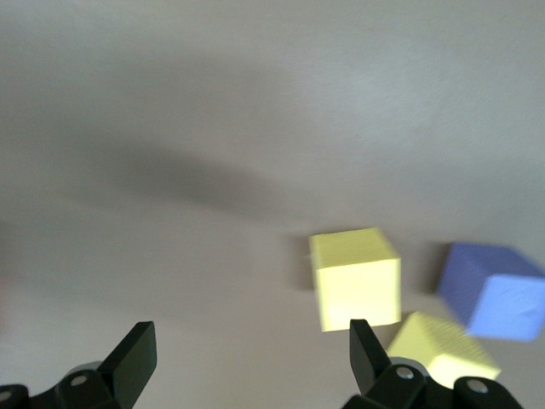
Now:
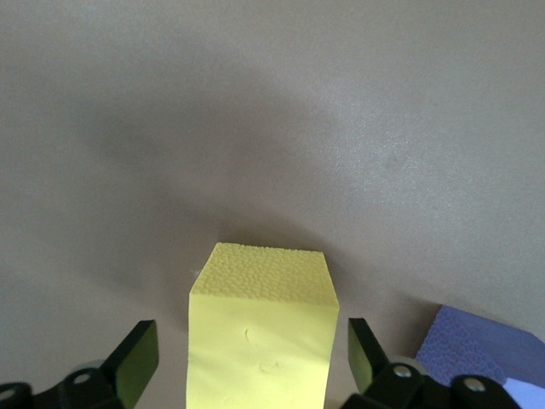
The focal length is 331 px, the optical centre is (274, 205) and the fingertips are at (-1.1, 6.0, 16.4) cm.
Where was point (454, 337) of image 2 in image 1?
[462, 261]
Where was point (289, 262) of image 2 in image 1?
[361, 239]
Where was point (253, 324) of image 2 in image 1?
[357, 279]
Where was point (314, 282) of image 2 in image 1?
[380, 248]
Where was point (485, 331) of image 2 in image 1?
[480, 252]
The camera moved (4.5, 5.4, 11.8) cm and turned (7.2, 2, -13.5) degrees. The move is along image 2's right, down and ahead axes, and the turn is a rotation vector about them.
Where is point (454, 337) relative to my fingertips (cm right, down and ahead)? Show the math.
Match in image 1: (462, 261)
Lens distortion: small, but the parallax is too slight for a reliable depth
Depth by eye ≈ 17.3 cm
Right of the camera = (x - centre x) · depth / focal length = (454 - 274) · 17.3 / 331 = 9.4 cm
Down from the camera = (y - centre y) · depth / focal length = (337 - 205) · 17.3 / 331 = 6.9 cm
From the fingertips = (right, down, depth) - fingertips = (9.4, 6.9, 17.3) - (-1.1, 6.0, 16.4) = (10.5, 0.9, 0.9) cm
Between the fingers? no
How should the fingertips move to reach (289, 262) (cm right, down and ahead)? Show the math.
Match in image 1: (361, 239)
Lens distortion: small
With the camera's turn undone = (361, 239) rotated by (-7.2, -2, 13.5) degrees = (335, 300)
Disparity in x = 335 - 289 = 46 px
Pixels from centre = 335 - 274 = 61 px
Depth = (focal length · move right - pixels from centre · move ahead) / disparity = (331 · 4.5 - 61 · 11.8) / 46 = (1489.5 - 719.8) / 46 = 769.7 / 46 = 16.7 cm
Right of the camera = (x - centre x) · depth / focal length = (289 - 274) · 16.7 / 331 = 0.8 cm
Down from the camera = (y - centre y) · depth / focal length = (262 - 205) · 16.7 / 331 = 2.9 cm
From the fingertips = (right, down, depth) - fingertips = (0.8, 2.9, 16.7) - (-1.1, 6.0, 16.4) = (1.9, -3.1, 0.3) cm
Between the fingers? no
